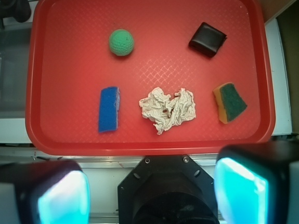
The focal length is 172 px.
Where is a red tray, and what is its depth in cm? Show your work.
Location: (151, 150)
Edges: (28, 68), (269, 68)
Size in the image = 269 - 28 = 241 px
Actual size ≈ 41.6 cm
Distance from the camera = focal length × actual size / size in the image = 172 × 41.6 / 241 = 29.7 cm
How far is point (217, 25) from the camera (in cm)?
30.5
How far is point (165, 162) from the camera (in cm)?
26.5
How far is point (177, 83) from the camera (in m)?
0.295
